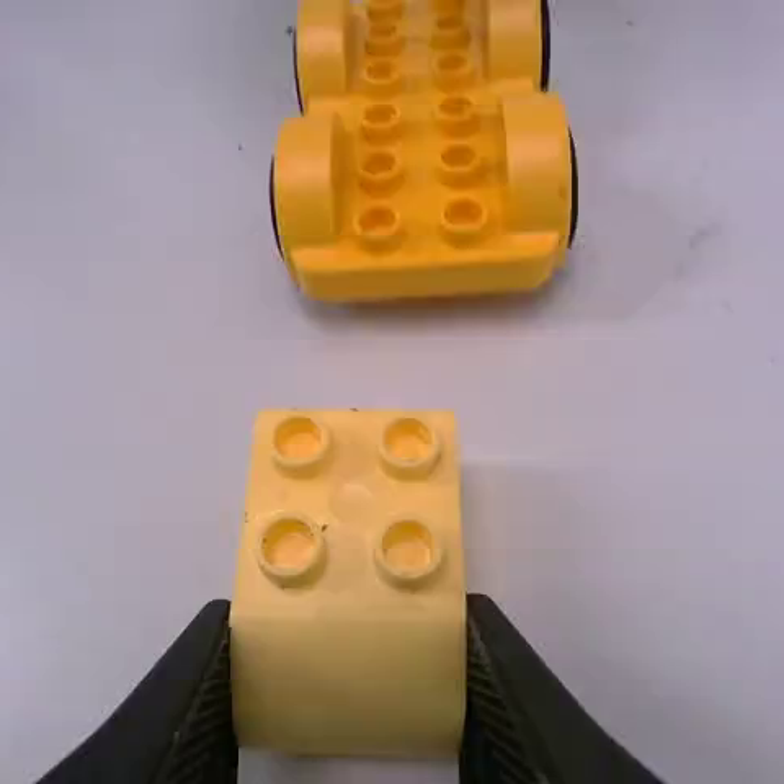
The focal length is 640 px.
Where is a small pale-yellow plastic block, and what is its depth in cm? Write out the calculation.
Location: (347, 616)
Opposite edges: (236, 583), (463, 583)
Size in the image = 463 - 236 = 227 px
True size: about 3.1 cm
Distance = focal length * true size / size in the image = 640 * 3.1 / 227 = 8.7 cm
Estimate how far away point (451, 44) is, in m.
0.149
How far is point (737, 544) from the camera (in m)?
0.105
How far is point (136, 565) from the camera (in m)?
0.120
